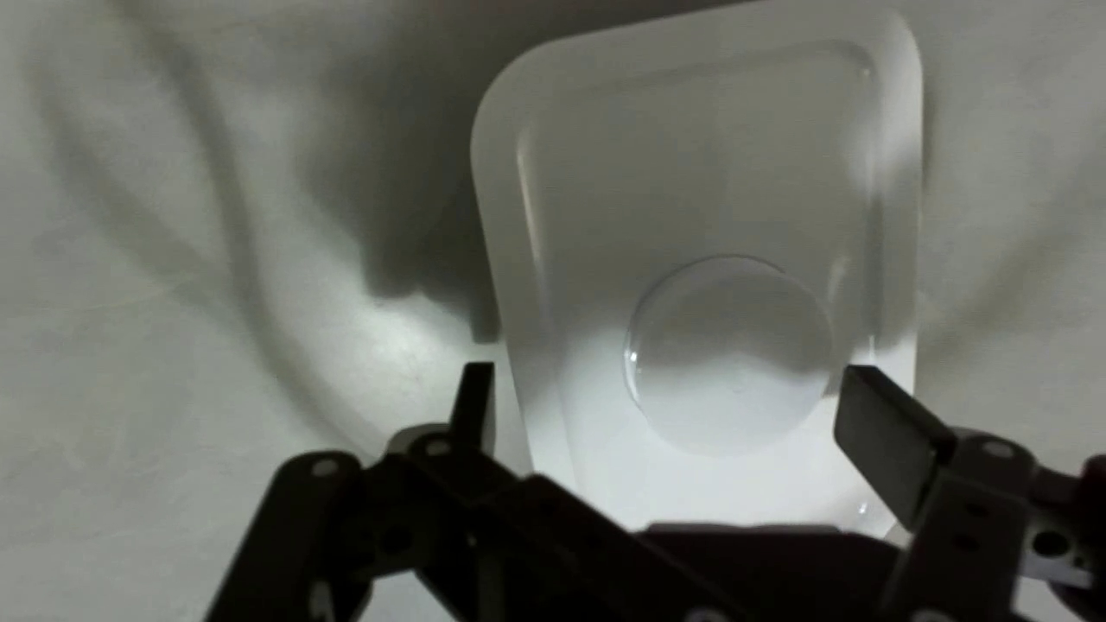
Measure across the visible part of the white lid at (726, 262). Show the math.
Actual size ~ 12.7 cm
Edges: (488, 257), (916, 267)
Size in pixels = sqrt((916 - 488)**2 + (267 - 257)**2) = 428 px
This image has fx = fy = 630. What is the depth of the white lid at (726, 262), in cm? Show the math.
Distance = focal length * actual size / size in pixels = 630 * 12.7 / 428 = 18.7 cm
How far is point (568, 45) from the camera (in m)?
0.157
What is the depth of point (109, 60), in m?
0.152
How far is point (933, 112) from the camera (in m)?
0.182
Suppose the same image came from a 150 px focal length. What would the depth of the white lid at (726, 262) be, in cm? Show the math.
Distance = focal length * actual size / size in pixels = 150 * 12.7 / 428 = 4.5 cm
